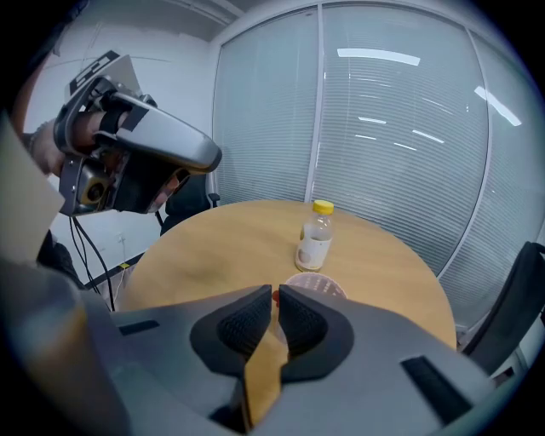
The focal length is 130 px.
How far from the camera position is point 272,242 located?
41.3 centimetres

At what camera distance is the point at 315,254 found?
26.5cm

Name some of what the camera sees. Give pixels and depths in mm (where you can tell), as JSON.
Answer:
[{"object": "yellow cap", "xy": [323, 207], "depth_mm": 238}, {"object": "pink mesh pen holder", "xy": [320, 286]}]

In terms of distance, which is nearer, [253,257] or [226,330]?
[226,330]

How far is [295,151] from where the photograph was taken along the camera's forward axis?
0.81m

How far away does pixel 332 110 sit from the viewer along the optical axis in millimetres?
588

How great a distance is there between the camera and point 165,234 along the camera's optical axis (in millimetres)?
382

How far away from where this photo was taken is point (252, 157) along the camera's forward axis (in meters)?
1.02

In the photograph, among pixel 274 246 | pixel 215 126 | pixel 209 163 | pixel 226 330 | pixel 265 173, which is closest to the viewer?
pixel 226 330

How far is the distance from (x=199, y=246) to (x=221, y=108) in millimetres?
1399

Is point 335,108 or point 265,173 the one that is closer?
point 335,108

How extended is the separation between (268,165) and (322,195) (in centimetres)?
47.0

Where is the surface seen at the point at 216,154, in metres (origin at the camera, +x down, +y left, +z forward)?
(-0.052, 0.045, 0.091)

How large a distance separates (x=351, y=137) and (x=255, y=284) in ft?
2.80

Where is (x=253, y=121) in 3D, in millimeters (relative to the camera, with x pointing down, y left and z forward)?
(-802, 164, 889)

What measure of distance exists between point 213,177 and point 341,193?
1353 mm

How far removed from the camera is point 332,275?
0.30m

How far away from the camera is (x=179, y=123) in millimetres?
67
